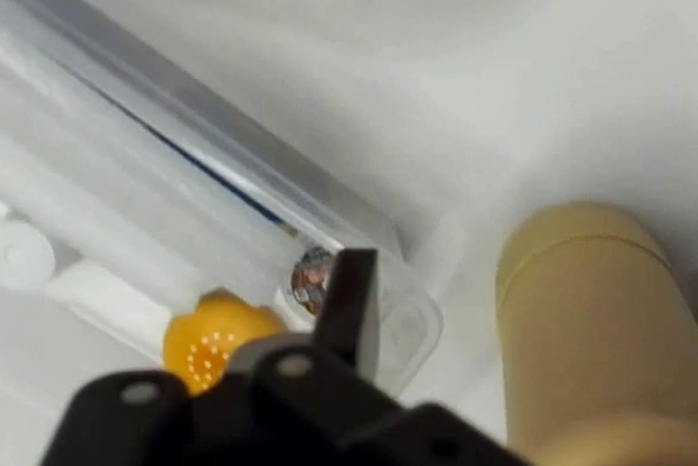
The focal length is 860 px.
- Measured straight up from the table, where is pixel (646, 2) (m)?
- It's 0.000 m up.
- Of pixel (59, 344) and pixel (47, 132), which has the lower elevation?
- Pixel (59, 344) is lower.
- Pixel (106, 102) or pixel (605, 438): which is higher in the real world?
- Pixel (605, 438) is higher.
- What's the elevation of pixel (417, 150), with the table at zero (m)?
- It's 0.000 m up.
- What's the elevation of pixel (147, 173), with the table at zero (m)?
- It's 0.111 m up.
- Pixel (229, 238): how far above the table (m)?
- It's 0.102 m up.
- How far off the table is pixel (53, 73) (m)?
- Its height is 0.119 m.
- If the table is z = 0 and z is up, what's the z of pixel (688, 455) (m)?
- Its height is 0.215 m.
